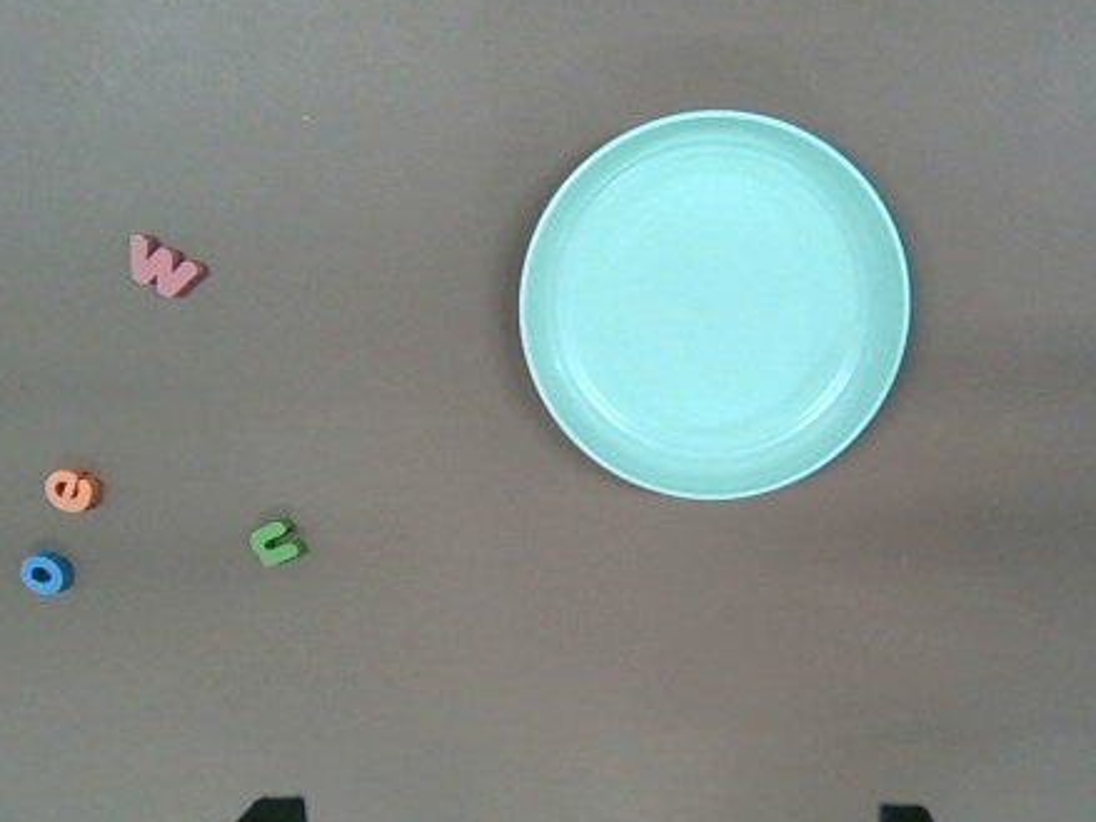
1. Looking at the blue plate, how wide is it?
197 millimetres
